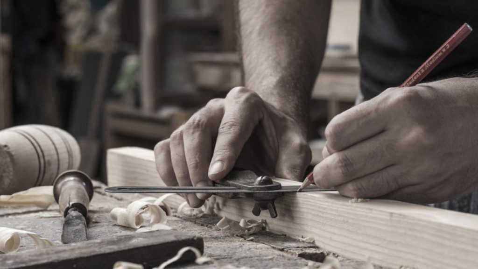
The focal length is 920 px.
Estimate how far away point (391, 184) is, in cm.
63.5
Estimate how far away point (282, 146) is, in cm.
76.8
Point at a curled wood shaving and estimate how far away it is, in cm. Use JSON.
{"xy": [138, 214], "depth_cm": 70.1}
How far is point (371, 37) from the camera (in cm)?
91.9
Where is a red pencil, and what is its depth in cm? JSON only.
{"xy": [420, 72], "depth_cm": 64.5}
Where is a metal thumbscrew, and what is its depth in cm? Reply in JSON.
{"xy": [264, 202], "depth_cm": 67.3}
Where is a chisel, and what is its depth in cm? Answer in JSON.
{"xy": [73, 203], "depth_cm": 72.2}
